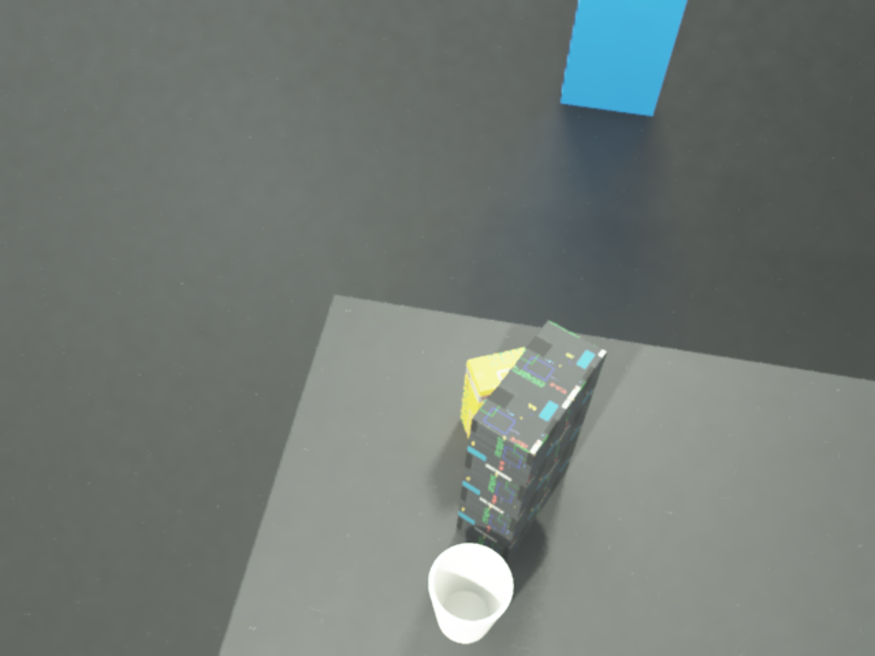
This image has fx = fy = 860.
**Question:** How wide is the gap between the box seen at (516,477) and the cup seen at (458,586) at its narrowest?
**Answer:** 2.7 cm

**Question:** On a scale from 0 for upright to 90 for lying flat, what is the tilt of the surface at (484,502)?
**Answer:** 0 degrees

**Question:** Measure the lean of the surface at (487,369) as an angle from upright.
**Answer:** 90 degrees

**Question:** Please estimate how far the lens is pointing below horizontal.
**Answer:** 53 degrees

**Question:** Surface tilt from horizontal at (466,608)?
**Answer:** 0 degrees

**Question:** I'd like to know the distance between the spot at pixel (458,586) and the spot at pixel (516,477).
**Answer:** 15.5 cm

